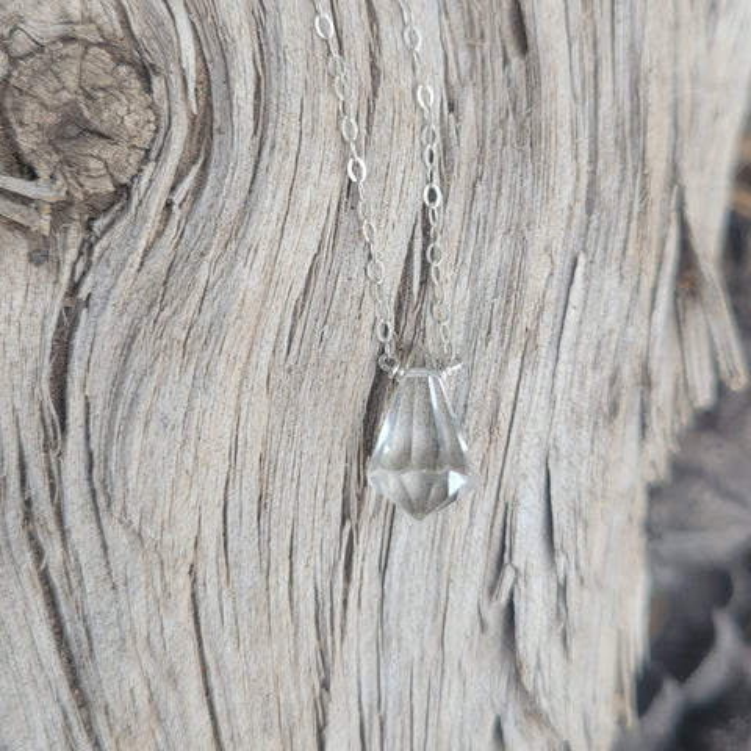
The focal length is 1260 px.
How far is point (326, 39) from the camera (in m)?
0.123
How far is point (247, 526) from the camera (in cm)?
12.7
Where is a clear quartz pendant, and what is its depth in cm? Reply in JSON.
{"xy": [421, 448], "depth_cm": 12.5}
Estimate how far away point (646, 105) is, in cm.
13.4
